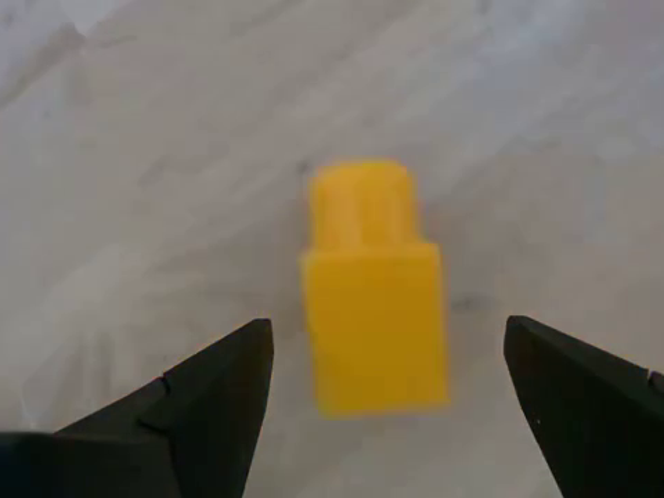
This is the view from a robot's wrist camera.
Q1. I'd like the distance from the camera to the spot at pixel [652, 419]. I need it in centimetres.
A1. 6.0 cm

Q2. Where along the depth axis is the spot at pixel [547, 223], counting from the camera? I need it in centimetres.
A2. 12.6 cm

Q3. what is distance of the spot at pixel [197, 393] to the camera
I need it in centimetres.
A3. 6.9 cm

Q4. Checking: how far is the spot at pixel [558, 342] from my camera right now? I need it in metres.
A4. 0.086 m

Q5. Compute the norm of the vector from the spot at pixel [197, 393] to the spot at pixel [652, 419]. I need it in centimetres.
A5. 6.5 cm

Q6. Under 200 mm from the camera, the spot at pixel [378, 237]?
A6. Yes

